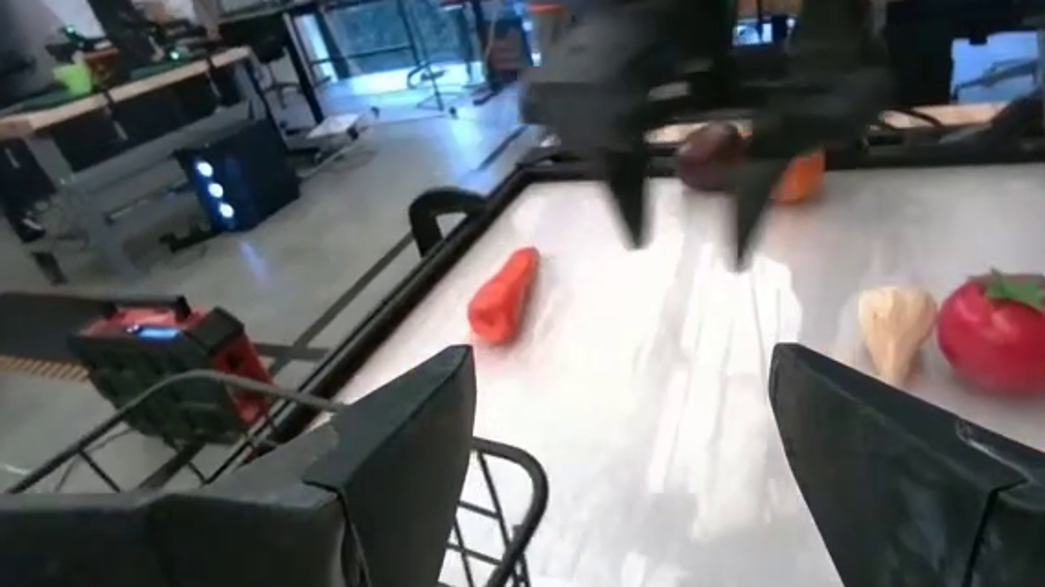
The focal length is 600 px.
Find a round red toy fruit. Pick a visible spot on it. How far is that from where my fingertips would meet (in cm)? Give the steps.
Where the fingertips would meet: at (622, 374), depth ≈ 11.0 cm
Round red toy fruit: at (1009, 322), depth ≈ 31.3 cm
Ahead = object depth - fingertip depth = 31.3 - 11.0 = 20.3 cm
Right of the fingertips ≈ 22.4 cm
Down from the fingertips ≈ 0.9 cm
Straight-line distance = √(ahead² + right² + down²) = √(20.3² + 22.4² + 0.9²) = 30.2 cm
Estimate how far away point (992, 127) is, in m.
0.568
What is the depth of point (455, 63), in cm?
492.1
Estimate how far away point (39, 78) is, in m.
3.027
